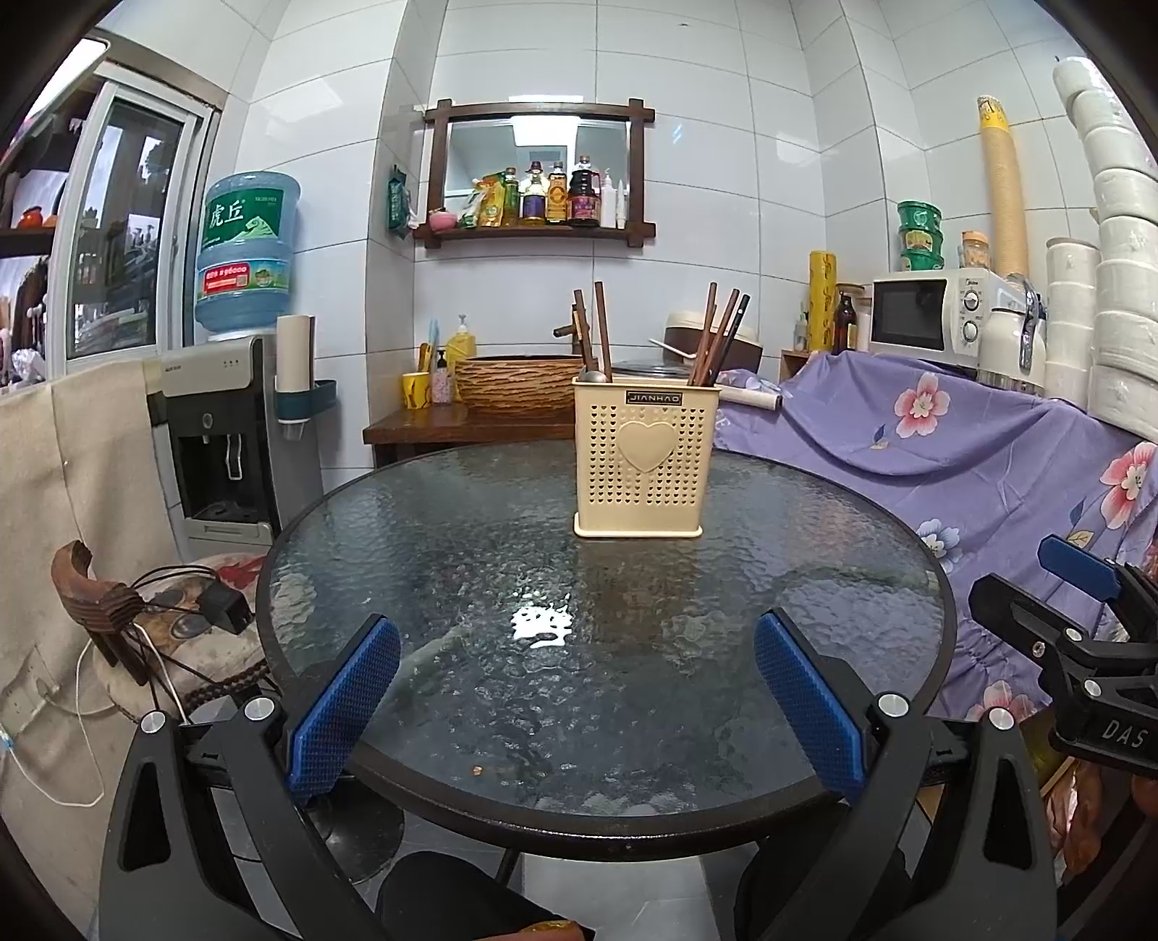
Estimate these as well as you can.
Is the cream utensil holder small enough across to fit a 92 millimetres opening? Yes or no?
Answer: no
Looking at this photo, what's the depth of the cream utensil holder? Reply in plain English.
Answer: I'd estimate 424 millimetres.
